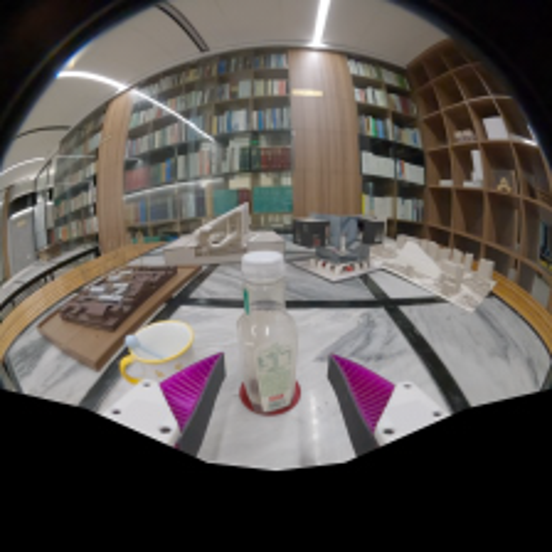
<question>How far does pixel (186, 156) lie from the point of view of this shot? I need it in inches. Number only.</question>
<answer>82.3</answer>
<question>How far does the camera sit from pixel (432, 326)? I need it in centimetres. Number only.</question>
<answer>40.7</answer>
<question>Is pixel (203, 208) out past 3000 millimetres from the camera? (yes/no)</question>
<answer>No.</answer>
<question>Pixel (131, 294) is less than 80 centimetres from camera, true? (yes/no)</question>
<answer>Yes.</answer>
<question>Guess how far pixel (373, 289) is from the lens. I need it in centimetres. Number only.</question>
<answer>63.1</answer>
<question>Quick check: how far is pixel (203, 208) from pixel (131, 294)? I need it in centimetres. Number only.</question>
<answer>204.5</answer>
